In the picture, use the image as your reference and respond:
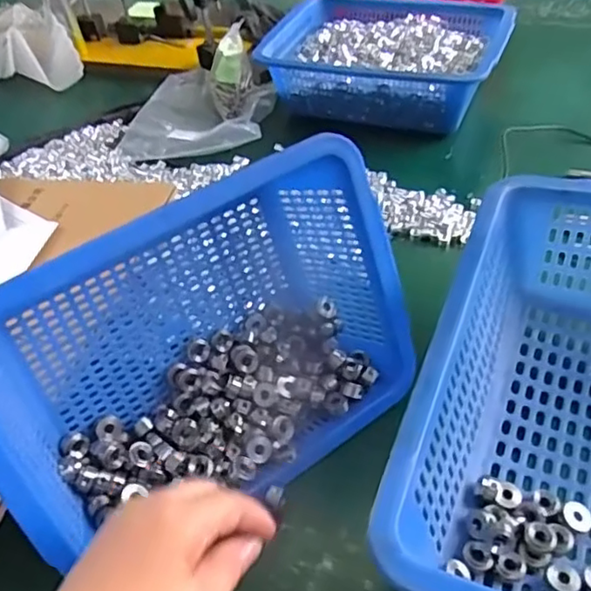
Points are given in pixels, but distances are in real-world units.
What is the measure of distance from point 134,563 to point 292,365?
24.7cm

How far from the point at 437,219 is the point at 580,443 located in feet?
0.938

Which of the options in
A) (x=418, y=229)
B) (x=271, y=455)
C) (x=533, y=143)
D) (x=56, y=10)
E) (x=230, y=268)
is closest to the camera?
(x=271, y=455)

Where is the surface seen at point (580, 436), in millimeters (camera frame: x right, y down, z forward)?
(221, 109, 477)

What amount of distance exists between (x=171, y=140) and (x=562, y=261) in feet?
1.646

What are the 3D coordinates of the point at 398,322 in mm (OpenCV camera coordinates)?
(83, 22, 493)

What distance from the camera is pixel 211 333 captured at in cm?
51.2

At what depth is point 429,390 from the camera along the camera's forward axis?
1.269 ft

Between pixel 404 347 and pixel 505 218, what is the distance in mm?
136

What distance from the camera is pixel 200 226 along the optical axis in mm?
487

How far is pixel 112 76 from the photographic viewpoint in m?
1.113

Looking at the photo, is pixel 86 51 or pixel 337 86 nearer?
pixel 337 86

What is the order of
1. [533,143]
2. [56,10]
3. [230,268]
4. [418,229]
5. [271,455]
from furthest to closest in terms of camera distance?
[56,10]
[533,143]
[418,229]
[230,268]
[271,455]

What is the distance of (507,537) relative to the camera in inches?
15.76

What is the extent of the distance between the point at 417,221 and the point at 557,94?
0.367 metres

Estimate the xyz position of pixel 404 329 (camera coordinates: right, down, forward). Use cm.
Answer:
(8.7, 2.8, 49.4)

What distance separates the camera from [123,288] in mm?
467

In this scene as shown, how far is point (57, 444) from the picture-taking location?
1.476ft

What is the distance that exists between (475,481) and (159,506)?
0.240m

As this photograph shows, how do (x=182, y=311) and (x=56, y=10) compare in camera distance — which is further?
(x=56, y=10)

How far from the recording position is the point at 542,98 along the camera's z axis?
0.883m

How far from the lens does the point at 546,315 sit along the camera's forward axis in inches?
21.54

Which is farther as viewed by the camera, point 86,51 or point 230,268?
point 86,51
